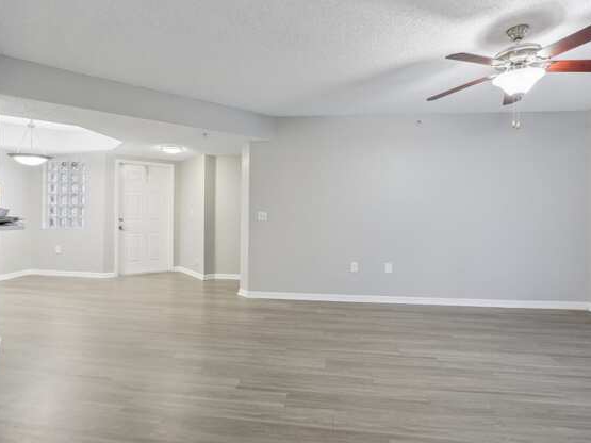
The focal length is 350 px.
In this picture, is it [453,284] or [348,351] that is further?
[453,284]

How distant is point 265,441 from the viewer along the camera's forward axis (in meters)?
1.86

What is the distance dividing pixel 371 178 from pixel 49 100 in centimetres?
376

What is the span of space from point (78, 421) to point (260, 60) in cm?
289

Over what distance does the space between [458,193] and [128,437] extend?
452 cm

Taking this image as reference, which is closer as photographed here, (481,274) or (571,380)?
(571,380)

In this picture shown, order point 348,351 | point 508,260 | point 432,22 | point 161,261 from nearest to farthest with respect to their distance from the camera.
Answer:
point 432,22, point 348,351, point 508,260, point 161,261

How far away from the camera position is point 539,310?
4603 mm

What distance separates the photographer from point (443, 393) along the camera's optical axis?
2.40m

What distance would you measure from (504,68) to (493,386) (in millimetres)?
2341

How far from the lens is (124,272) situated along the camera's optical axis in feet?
21.9

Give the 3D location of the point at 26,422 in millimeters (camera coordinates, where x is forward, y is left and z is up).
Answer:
(1973, 1539, -1146)

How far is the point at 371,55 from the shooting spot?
2.95m

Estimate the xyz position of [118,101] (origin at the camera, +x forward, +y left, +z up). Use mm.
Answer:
(3584, 1819, 1231)

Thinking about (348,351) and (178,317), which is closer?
(348,351)

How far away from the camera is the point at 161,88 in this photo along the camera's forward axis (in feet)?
12.4

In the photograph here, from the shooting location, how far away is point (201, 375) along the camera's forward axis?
2.59 metres

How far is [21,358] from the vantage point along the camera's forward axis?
2.82 metres

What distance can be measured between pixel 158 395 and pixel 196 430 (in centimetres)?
51

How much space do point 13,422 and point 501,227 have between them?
5239 millimetres

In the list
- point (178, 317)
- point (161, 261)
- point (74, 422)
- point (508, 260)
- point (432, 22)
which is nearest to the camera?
point (74, 422)

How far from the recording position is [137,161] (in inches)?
265

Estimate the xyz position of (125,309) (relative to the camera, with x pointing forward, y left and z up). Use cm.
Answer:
(433, 212, -109)
